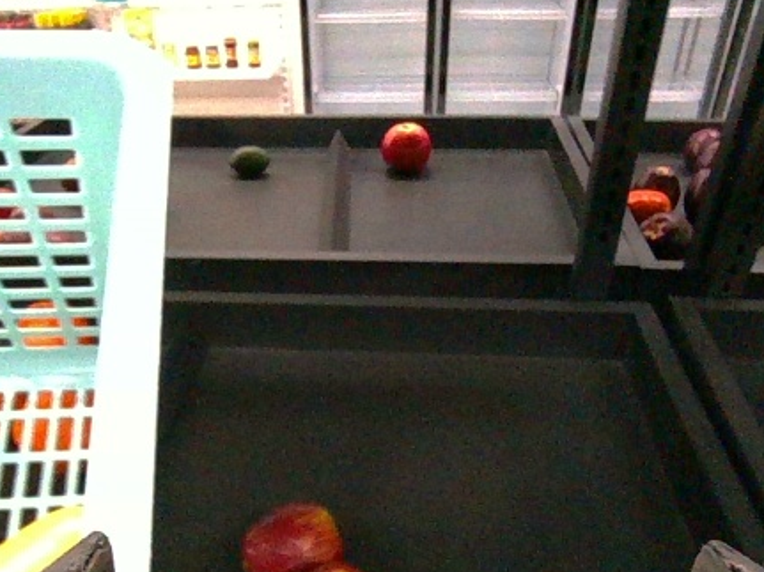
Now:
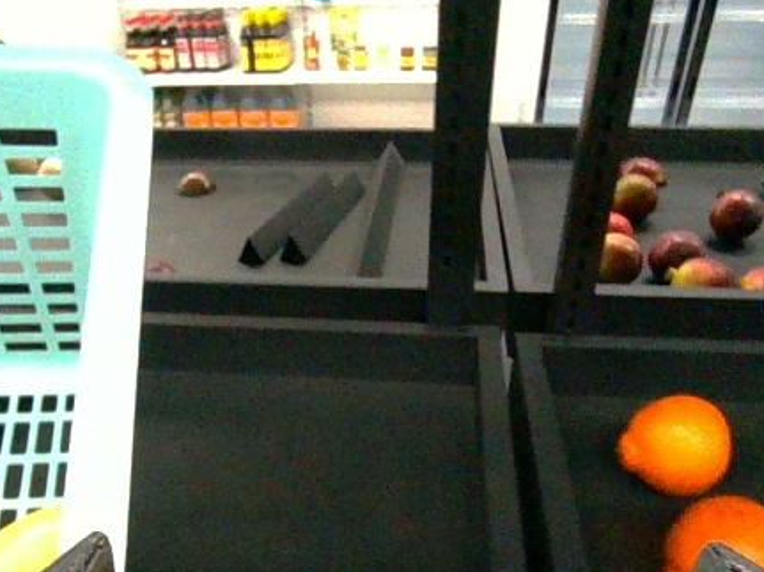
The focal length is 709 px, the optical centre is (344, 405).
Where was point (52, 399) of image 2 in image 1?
[71, 395]
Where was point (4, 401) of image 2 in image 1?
[23, 397]
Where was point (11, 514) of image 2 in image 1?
[32, 513]
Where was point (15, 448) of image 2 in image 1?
[34, 446]
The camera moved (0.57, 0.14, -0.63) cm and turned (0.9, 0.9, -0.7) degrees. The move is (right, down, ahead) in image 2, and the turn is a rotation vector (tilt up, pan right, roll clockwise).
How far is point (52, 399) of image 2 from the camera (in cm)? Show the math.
Same point in image 1: (71, 395)
Lens distortion: small
Corrected for the turn = (71, 395) rotated by (-0.9, -0.9, 0.7) degrees = (58, 403)
Shift in x = 58 - 52 = 6 px, too small to triangulate
Estimated depth: about 42.6 cm
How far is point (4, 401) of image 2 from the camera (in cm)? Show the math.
Same point in image 1: (23, 397)
Lens distortion: small
Corrected for the turn = (23, 397) rotated by (-0.9, -0.9, 0.7) degrees = (10, 404)
Shift in x = 10 - 4 = 6 px, too small to triangulate
Estimated depth: about 42.2 cm
